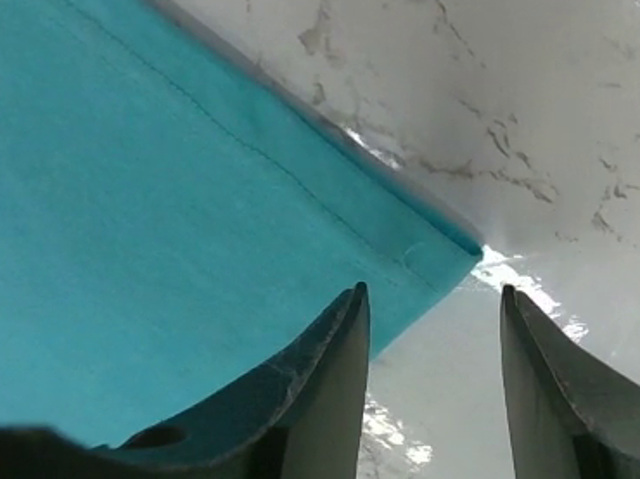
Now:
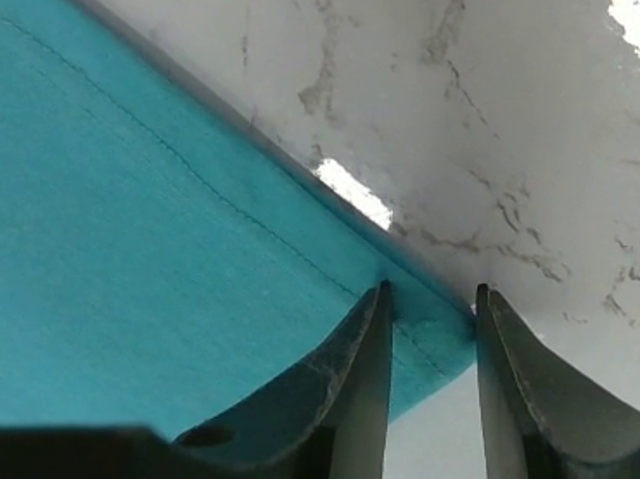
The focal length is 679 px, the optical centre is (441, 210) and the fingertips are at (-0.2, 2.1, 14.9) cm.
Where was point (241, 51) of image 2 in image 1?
out of view
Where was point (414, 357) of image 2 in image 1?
[408, 278]
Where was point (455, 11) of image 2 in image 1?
out of view
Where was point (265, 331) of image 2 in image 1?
[275, 259]
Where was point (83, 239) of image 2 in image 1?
[108, 181]
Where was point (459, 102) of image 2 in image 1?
[447, 36]
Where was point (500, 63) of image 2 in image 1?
out of view
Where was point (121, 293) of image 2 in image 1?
[145, 230]
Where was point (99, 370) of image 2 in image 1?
[130, 305]
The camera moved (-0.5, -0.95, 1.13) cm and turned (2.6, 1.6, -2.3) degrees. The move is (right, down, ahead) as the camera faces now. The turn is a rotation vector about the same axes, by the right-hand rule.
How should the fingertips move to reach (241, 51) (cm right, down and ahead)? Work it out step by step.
Same point in image 1: out of view, so can't triangulate
Estimated depth: about 13.8 cm
Right of the camera = (x - centre x) * depth / focal length = (241 - 441) * 13.8 / 679 = -4.1 cm
Down from the camera = (y - centre y) * depth / focal length = (51 - 210) * 13.8 / 679 = -3.2 cm
From the fingertips = (right, down, depth) - fingertips = (-4.1, -3.2, 13.8) - (-0.2, 2.1, 14.9) = (-3.9, -5.3, -1.1) cm
Between the fingers? no
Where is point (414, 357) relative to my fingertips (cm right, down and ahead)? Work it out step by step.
Same point in image 1: (408, 278)
Lens distortion: small
Without the rotation = (408, 278) rotated by (-2.6, -1.6, 2.3) degrees = (385, 308)
Shift in y = 308 - 357 = -49 px
Pixels from centre = 308 - 210 = 98 px
Depth = (focal length * move down - pixels from centre * move ahead) / shift = (679 * (-0.95) - 98 * 1.13) / (-49) = (-645.05 - 110.74) / (-49) = -755.79 / (-49) = 15.4 cm
Right of the camera = (x - centre x) * depth / focal length = (414 - 441) * 15.4 / 679 = -0.6 cm
Down from the camera = (y - centre y) * depth / focal length = (357 - 210) * 15.4 / 679 = 3.3 cm
From the fingertips = (right, down, depth) - fingertips = (-0.6, 3.3, 15.4) - (-0.2, 2.1, 14.9) = (-0.4, 1.2, 0.5) cm
Between the fingers? maybe
